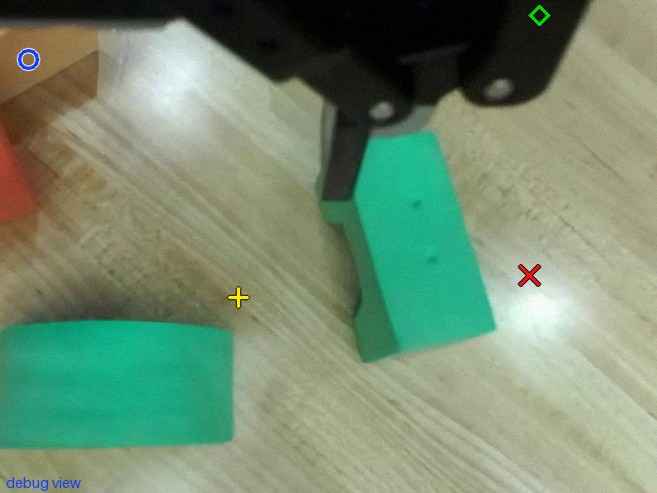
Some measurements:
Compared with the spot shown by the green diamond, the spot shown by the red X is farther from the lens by 7.0 inches.
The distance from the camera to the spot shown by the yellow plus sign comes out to 9.3 inches.
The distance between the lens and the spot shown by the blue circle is 8.7 inches.
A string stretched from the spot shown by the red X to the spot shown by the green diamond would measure 7.5 inches.
